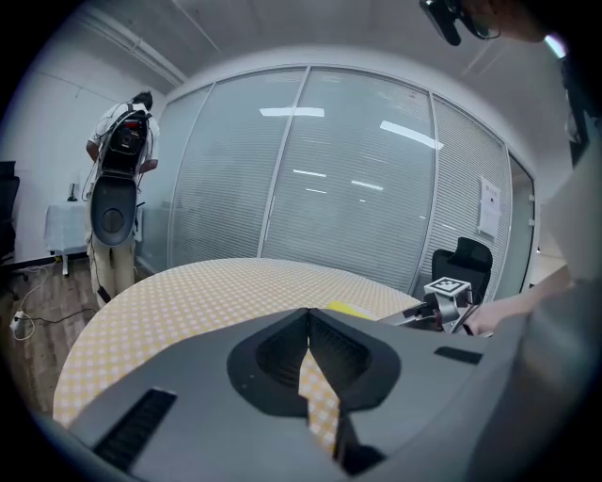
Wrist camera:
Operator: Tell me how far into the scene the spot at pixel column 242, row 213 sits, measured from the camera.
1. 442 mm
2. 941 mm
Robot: 2.
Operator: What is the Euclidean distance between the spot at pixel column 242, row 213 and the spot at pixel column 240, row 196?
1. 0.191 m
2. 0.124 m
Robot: 2.
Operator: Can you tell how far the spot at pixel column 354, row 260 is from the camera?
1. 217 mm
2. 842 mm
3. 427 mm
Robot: 2.
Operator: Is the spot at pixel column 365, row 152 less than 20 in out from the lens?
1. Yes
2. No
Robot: 2.
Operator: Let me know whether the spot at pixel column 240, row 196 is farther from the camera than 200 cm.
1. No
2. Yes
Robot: 1.
